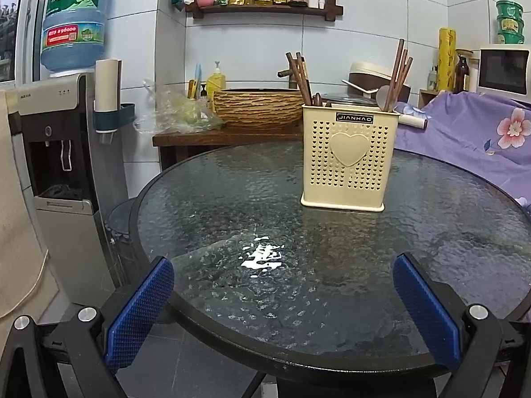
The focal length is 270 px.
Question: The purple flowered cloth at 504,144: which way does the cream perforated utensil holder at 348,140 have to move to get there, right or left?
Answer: right

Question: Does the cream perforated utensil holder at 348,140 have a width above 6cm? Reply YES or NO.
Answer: YES

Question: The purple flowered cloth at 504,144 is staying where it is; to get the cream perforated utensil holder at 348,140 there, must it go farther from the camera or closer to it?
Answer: farther

